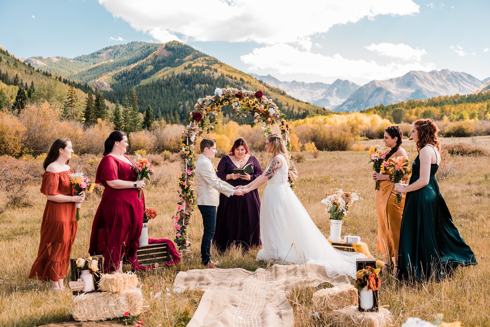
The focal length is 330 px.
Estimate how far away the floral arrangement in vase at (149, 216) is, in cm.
630.9
